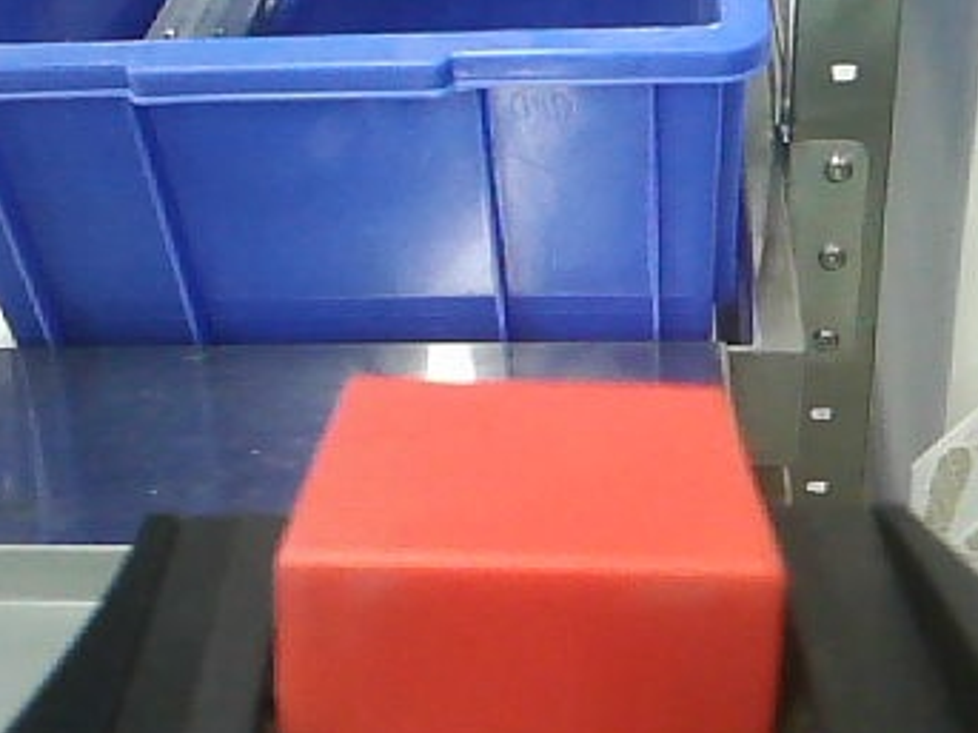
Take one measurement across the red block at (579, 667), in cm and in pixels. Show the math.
True span ≈ 3.1 cm
Opposite edges: (275, 667), (779, 667)
Apparent span = 779 - 275 = 504 px
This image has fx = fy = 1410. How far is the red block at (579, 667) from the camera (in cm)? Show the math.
Depth = focal length * true span / apparent span = 1410 * 3.1 / 504 = 8.7 cm
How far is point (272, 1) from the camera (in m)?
0.83
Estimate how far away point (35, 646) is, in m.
0.44
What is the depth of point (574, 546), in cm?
8.6
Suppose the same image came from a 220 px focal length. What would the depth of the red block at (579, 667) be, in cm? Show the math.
Depth = focal length * true span / apparent span = 220 * 3.1 / 504 = 1.4 cm
